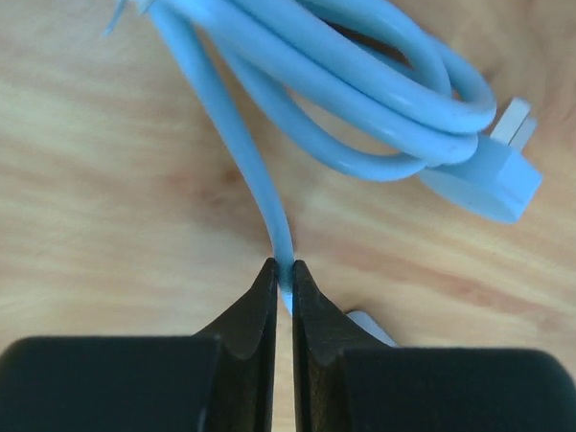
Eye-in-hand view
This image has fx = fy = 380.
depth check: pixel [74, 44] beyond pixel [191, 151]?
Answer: no
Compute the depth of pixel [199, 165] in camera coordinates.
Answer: 125 mm
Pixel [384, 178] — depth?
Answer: 104 mm
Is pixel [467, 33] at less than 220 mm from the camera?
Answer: yes
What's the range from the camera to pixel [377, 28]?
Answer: 97 mm
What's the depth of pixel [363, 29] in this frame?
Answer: 99 mm
